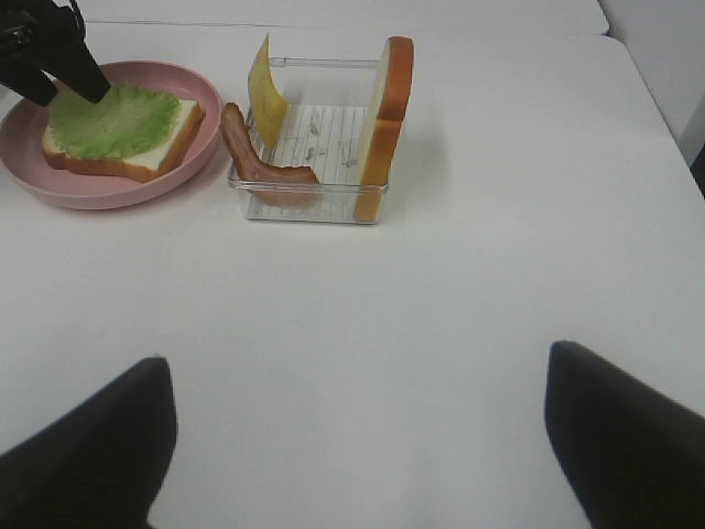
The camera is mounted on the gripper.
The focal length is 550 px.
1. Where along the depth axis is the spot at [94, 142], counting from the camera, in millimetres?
Approximately 509 millimetres.
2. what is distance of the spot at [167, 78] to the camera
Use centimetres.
I'd say 60 centimetres.
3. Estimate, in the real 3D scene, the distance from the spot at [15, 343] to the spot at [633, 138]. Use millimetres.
Approximately 567 millimetres.
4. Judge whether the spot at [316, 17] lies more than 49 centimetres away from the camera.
Yep.
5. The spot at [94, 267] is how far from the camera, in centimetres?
45 centimetres or so.
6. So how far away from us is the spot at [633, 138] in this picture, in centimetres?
About 55 centimetres from the camera.
